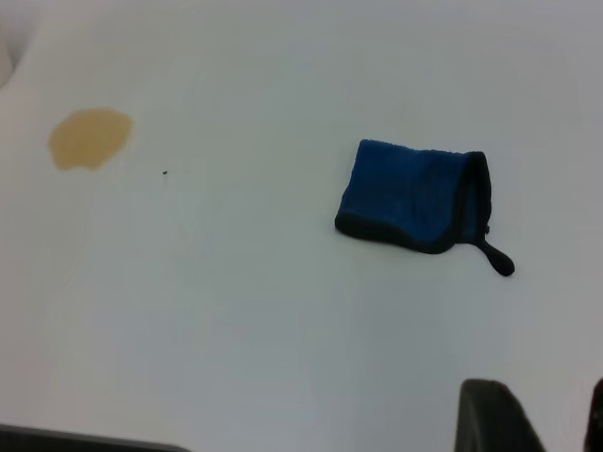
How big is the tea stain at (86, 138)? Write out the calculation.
Actual size ≈ 7.2 cm
Edge pixels: (50, 138), (127, 138)
Size in pixels = 127 − 50 = 77 px
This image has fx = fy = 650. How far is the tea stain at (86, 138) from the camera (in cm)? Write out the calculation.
Distance = focal length × actual size ÷ size in pixels = 650 × 7.2 ÷ 77 = 60.8 cm
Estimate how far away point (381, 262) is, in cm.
54.8
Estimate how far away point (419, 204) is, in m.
0.569
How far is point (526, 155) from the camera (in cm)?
61.0
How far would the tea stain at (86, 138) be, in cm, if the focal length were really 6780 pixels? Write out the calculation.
Distance = focal length × actual size ÷ size in pixels = 6780 × 7.2 ÷ 77 = 634.0 cm
